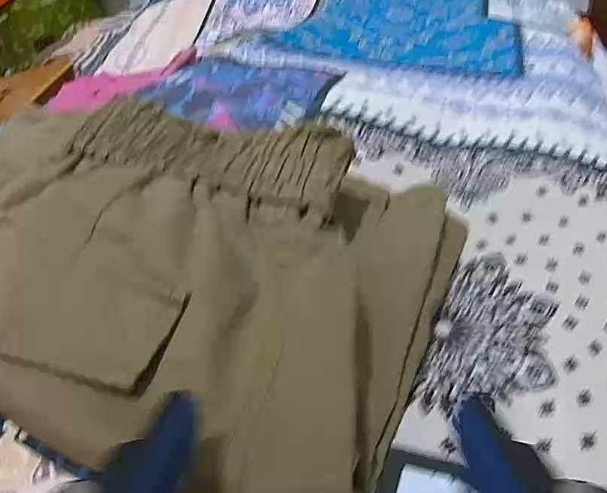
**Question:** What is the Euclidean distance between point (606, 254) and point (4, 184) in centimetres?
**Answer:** 36.4cm

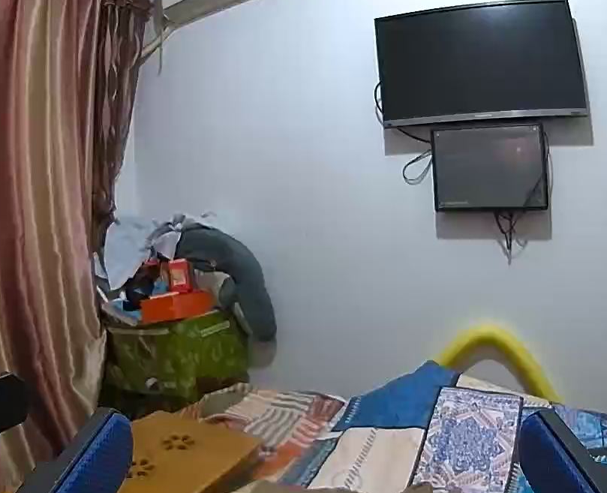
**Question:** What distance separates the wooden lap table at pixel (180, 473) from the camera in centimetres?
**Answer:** 81.9cm

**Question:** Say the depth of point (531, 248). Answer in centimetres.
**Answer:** 146.6cm

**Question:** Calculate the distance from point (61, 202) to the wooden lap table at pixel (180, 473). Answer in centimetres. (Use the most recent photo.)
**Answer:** 138.2cm

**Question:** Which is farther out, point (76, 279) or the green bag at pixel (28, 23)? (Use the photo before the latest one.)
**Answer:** the green bag at pixel (28, 23)

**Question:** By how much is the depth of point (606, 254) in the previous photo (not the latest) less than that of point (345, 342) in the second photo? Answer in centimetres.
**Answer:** 160.9cm

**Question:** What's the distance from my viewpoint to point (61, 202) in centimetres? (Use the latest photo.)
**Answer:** 176.9cm

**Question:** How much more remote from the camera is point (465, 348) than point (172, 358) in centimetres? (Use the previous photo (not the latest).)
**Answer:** 3.7cm

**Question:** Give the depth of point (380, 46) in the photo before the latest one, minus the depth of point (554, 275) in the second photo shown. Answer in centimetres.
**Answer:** -101.4cm

